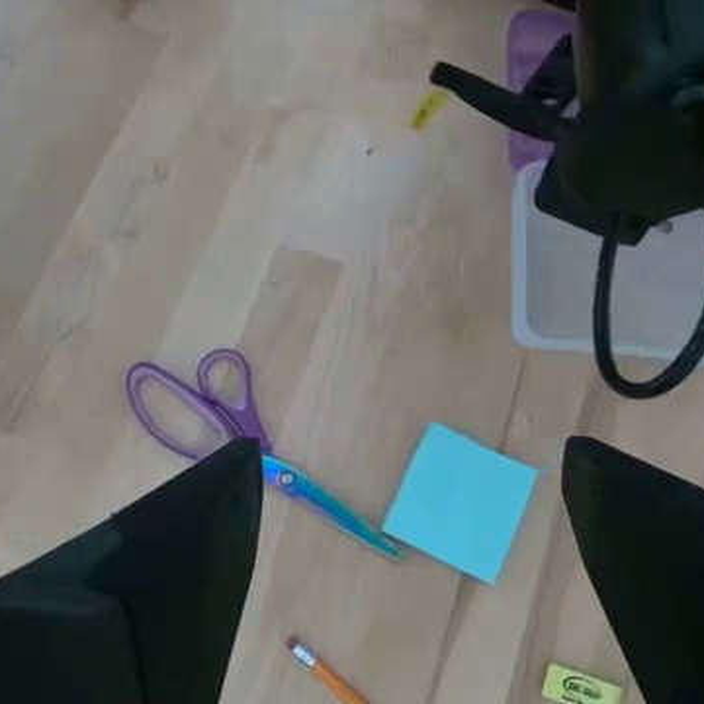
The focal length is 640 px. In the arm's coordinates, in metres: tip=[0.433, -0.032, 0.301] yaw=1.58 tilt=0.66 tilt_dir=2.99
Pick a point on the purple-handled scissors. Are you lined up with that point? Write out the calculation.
Purple-handled scissors: at (229, 417)
Spot straight below the gripper: (319, 533)
Error right in the image ≈ -0.058 m
Error up in the image ≈ 0.071 m
Image right, in the arm's axes = (cos(yaw), sin(yaw)) = (cos(1.58), sin(1.58)) = (-0.009, 1.000)
Image up, in the arm's axes = (-sin(yaw), cos(yaw)) = (-1.000, -0.009)
Move = error right × image right + error up × image up = -0.058 × (-0.009, 1.000) + 0.071 × (-1.000, -0.009) = (-0.070, -0.059) m
New position = tip + move = (0.433, -0.032) + (-0.070, -0.059) = (0.363, -0.091) m
Length of the move = √((-0.070)² + (-0.059)²) = 0.092 m
Lined up (within 0.02 m)? 0.092 ≥ 0.02, so no
